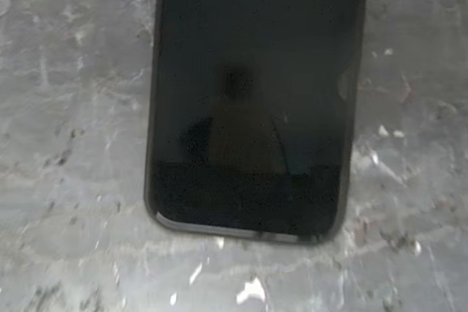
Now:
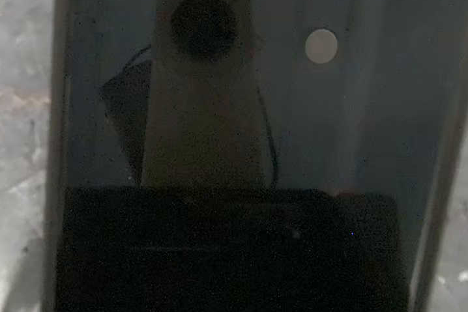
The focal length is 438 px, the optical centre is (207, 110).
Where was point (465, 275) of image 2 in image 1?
[388, 51]
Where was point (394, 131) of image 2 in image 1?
out of view
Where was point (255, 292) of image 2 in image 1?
[264, 57]
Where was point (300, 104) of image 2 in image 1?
out of view
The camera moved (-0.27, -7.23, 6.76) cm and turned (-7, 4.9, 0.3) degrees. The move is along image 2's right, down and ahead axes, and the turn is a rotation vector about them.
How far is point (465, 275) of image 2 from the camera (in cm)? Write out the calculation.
In image 1: (388, 51)
Lens distortion: small, but non-square pixels can throw off triangulation
Estimated depth: about 9.2 cm
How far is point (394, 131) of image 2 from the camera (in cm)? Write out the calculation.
In image 1: out of view, so can't triangulate
Estimated depth: about 8.6 cm
